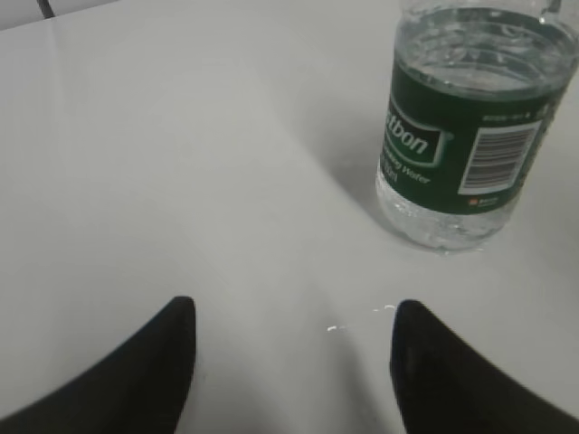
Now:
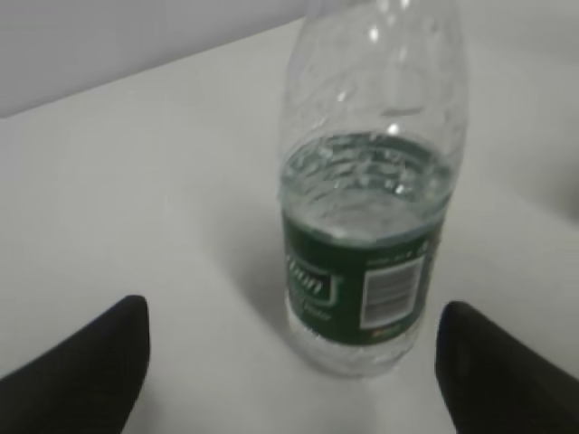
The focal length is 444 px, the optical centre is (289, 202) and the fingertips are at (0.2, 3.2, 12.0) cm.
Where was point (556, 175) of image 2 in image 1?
out of view
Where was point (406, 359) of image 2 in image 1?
[493, 240]
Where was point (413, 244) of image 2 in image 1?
[534, 104]
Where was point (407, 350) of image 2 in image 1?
[497, 229]
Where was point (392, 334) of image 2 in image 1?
[488, 206]
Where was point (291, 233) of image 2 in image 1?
[401, 91]
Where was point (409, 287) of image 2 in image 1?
[518, 154]
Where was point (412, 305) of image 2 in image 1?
[515, 178]
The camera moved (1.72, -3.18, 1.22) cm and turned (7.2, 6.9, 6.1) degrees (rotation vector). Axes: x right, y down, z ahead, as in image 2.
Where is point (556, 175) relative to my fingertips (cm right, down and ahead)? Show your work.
Same point in image 1: out of view, so can't triangulate
Depth by eye ≈ 27.1 cm
Right of the camera ≈ 16.1 cm
Down from the camera ≈ -1.6 cm
From the fingertips = (right, down, depth) - fingertips = (16.1, -1.6, 27.1) - (0.2, 3.2, 12.0) = (15.9, -4.8, 15.1) cm
Would closing now pinch that exact spot? no
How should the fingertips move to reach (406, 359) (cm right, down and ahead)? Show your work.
Same point in image 1: (493, 240)
Lens distortion: small
Without the rotation = (493, 240) rotated by (-7.2, -6.9, -6.1) degrees = (440, 275)
Shift in y = 275 - 359 = -84 px
Pixels from centre = 275 - 202 = 73 px
Depth = (focal length * move down - pixels from centre * move ahead) / shift = (444 * (-3.18) - 73 * 1.22) / (-84) = (-1411.92 - 89.06) / (-84) = -1500.98 / (-84) = 17.9 cm
Right of the camera = (x - centre x) * depth / focal length = (406 - 289) * 17.9 / 444 = 4.7 cm
Down from the camera = (y - centre y) * depth / focal length = (359 - 202) * 17.9 / 444 = 6.3 cm
From the fingertips = (right, down, depth) - fingertips = (4.7, 6.3, 17.9) - (0.2, 3.2, 12.0) = (4.5, 3.1, 5.9) cm
Would closing now pinch that exact spot? no
